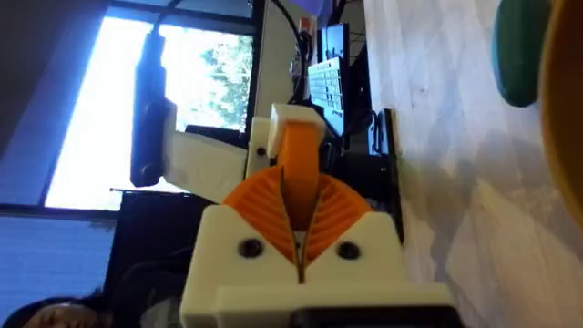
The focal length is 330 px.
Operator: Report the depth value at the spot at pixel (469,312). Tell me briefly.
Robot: 0.9 feet from the camera.
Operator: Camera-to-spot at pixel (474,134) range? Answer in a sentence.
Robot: It's roughly 1.0 feet from the lens.
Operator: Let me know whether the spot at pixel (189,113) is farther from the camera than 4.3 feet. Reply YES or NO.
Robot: YES
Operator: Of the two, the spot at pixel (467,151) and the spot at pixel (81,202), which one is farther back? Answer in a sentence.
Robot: The spot at pixel (81,202) sits farther back.
